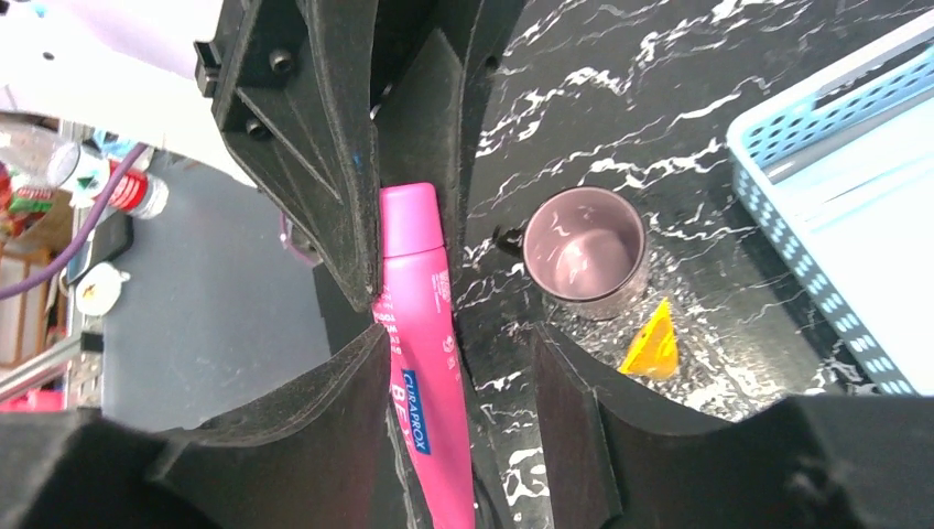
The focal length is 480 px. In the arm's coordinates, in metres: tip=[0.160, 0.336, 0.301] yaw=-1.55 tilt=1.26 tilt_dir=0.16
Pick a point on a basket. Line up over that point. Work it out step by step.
Basket: at (850, 93)
Where the gripper would land: (461, 335)
Gap right in the picture ~ 0.212 m
Gap up in the picture ~ 0.195 m
Picture right, in the arm's axes = (cos(yaw), sin(yaw)) = (cos(-1.55), sin(-1.55)) = (0.021, -1.000)
Picture up, in the arm's axes = (-sin(yaw), cos(yaw)) = (1.000, 0.021)
Move = gap right * picture right + gap up * picture up = 0.212 * (0.021, -1.000) + 0.195 * (1.000, 0.021) = (0.199, -0.208) m
Goal = tip + move = (0.160, 0.336) + (0.199, -0.208) = (0.359, 0.128) m
Distance to move = sqrt(0.199**2 + (-0.208)**2) = 0.288 m
Lined up to begin with (within 0.02 m)? 0.288 >= 0.02, so no
